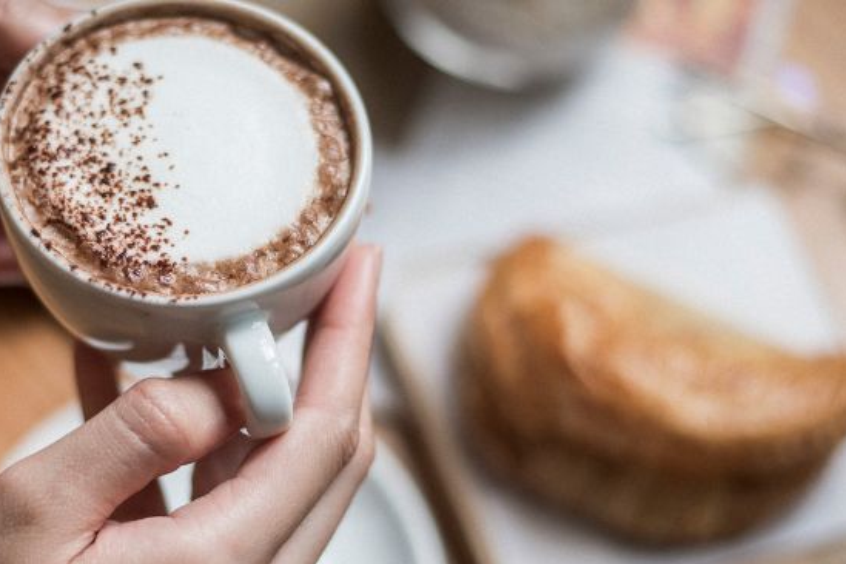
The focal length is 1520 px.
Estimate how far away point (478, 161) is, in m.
0.584
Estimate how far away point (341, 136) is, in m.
0.369
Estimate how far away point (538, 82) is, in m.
0.597
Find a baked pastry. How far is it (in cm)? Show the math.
Pixel: (643, 401)
Edge pixels: (461, 345), (825, 459)
Apparent size = sqrt((825 - 461)**2 + (459 - 345)**2) = 381 px
Real size ~ 12.5 cm
Distance from the camera = focal length * real size / apparent size = 1520 * 12.5 / 381 = 49.9 cm
